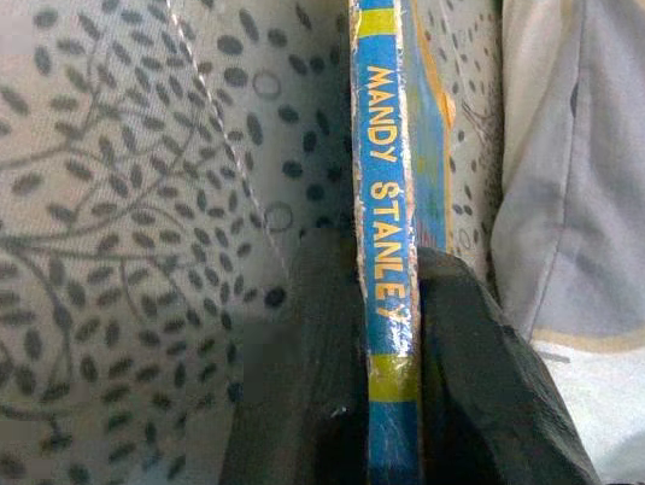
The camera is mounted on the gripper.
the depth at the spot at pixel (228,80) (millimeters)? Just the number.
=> 106
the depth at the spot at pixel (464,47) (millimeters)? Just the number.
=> 254
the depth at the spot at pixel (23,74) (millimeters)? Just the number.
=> 76
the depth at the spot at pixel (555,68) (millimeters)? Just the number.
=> 278
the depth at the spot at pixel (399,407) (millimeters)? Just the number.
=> 67
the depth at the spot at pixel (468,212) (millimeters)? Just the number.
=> 247
